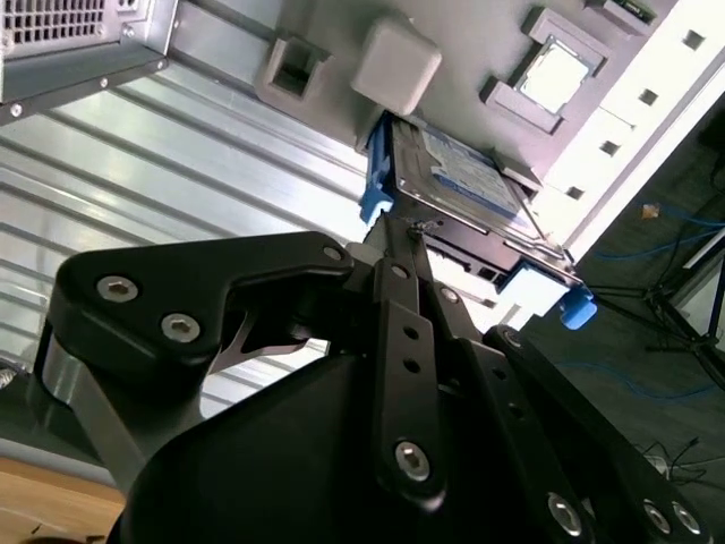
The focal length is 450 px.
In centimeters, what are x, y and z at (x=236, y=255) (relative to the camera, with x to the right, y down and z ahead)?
(-2.7, -0.3, 9.5)

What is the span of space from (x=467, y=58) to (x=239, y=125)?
0.166m

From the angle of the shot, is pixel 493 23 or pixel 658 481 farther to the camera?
pixel 493 23

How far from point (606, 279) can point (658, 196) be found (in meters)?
0.269

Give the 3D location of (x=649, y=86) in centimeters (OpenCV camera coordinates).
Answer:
(19.7, -12.5, 30.3)

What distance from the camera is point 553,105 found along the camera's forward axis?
29.4 cm

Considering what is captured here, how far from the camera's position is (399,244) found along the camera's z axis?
0.142m

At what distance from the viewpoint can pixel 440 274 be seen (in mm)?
390

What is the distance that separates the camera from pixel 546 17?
0.269m

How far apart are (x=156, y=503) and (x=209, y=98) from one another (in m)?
0.318

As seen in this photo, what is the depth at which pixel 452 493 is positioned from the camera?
2.72 inches

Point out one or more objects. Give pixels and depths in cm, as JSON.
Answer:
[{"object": "disk", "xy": [470, 171], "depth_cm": 26.1}]

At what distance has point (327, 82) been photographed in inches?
11.95

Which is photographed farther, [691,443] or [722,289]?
[691,443]

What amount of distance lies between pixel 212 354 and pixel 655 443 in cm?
209.3

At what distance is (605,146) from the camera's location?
32.7cm

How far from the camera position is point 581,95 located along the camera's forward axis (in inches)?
11.75

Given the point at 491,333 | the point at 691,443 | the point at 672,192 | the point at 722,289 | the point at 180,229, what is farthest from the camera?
the point at 691,443
